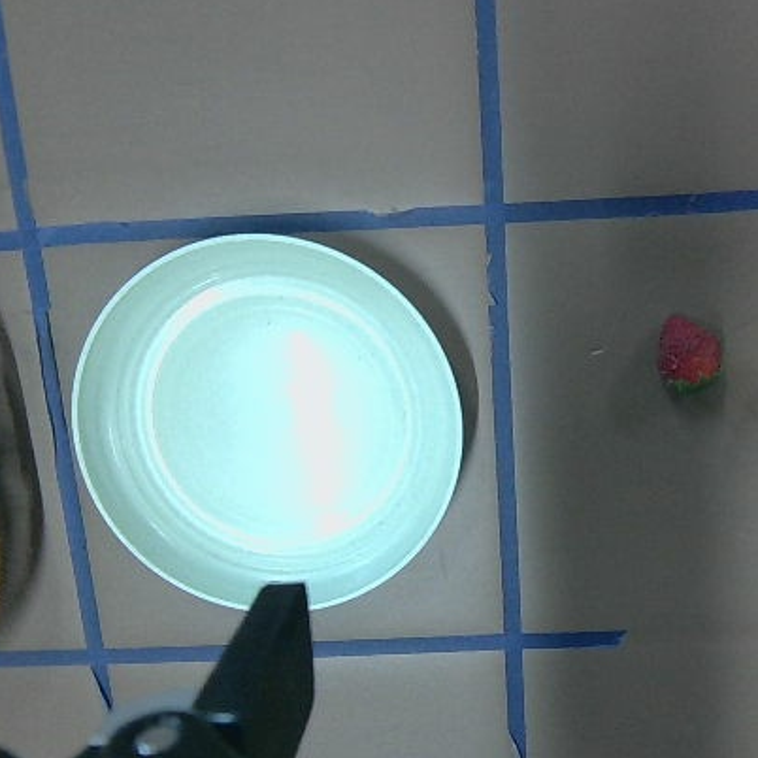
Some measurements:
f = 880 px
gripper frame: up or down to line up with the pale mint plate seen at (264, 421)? down
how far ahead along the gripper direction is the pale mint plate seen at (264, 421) 29.8cm
